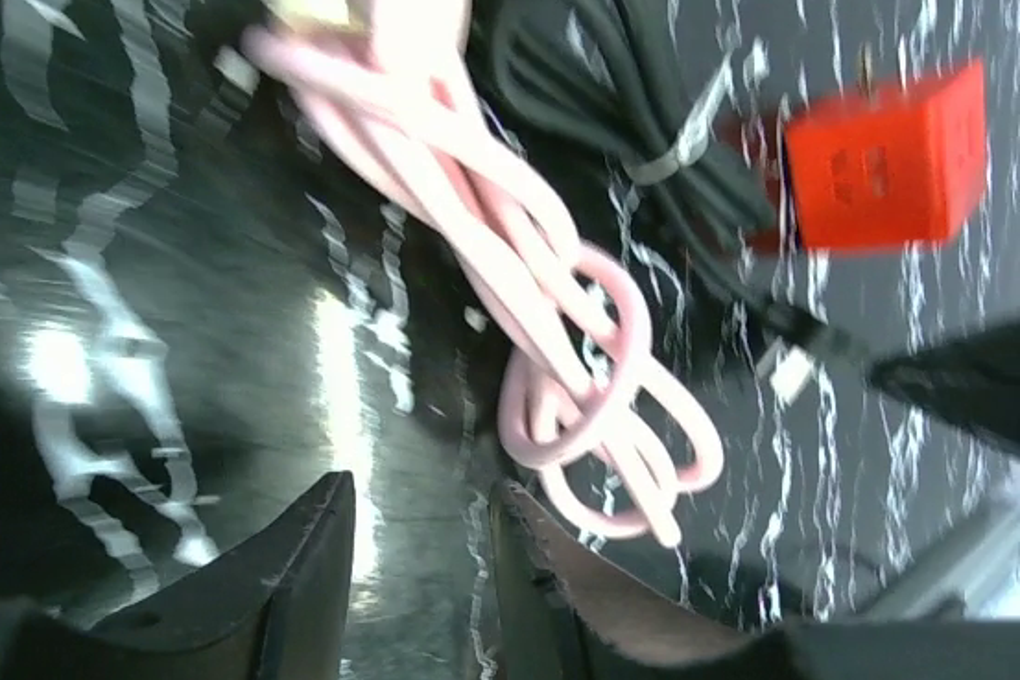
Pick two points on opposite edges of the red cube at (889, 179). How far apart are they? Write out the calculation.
Real size: about 6.8 cm
Endpoints: (880, 88), (897, 247)
Apparent size = sqrt((897 - 880)^2 + (247 - 88)^2) = 160 px
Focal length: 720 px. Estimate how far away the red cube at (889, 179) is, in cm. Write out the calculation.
Depth = focal length * real size / apparent size = 720 * 6.8 / 160 = 30.6 cm
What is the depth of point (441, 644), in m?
0.213
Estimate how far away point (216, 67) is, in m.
0.155
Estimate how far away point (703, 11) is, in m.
0.269
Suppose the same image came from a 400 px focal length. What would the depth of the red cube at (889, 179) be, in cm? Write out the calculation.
Depth = focal length * real size / apparent size = 400 * 6.8 / 160 = 17.0 cm
